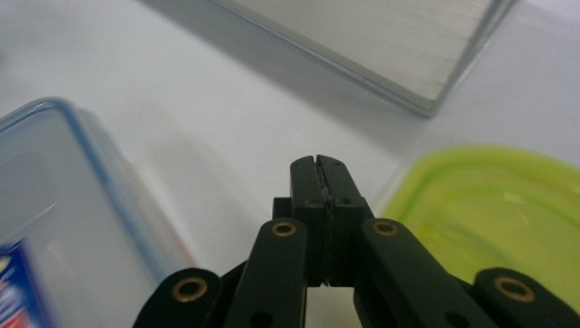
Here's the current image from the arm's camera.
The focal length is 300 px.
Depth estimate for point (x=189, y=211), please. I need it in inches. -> 7.4 inches.
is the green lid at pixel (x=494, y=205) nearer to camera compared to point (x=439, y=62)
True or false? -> True.
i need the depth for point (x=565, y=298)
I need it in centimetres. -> 14.8 centimetres.
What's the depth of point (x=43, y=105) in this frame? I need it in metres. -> 0.150 metres.
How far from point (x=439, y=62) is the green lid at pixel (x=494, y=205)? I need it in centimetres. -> 10.2 centimetres.
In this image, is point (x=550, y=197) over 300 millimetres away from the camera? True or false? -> False.
